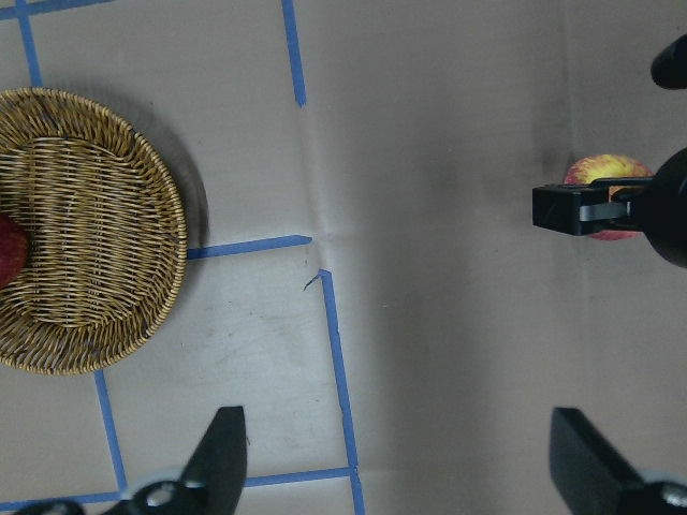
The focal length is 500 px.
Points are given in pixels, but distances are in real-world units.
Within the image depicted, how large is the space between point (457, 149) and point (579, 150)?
0.108 metres

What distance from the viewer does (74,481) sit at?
493 mm

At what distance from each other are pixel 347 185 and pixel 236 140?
0.353 feet

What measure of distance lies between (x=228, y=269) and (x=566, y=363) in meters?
0.329

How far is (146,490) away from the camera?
10.2cm

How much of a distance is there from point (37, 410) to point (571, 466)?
516mm

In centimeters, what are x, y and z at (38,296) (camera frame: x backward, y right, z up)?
(-46.3, -29.0, -3.8)

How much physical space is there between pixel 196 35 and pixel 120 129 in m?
0.107

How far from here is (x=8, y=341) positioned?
45.4 centimetres

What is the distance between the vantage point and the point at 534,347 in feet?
1.525

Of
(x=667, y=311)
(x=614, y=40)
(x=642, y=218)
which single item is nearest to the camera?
(x=642, y=218)

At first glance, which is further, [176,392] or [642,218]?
[176,392]

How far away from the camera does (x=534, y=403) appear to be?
1.548 ft

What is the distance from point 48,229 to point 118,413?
188 millimetres

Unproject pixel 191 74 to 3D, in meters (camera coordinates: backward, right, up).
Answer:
(-0.441, -0.139, 0.162)

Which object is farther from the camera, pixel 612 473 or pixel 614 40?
pixel 614 40

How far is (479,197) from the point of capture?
0.449 meters

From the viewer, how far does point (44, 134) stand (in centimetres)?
44.3

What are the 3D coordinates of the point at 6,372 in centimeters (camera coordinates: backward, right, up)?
(-48.0, -33.1, -11.3)

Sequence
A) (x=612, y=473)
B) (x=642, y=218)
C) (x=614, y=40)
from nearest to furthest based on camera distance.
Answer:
(x=612, y=473), (x=642, y=218), (x=614, y=40)

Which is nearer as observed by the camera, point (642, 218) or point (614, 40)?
point (642, 218)

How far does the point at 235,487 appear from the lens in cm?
13.6

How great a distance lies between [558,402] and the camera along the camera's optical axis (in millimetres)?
471
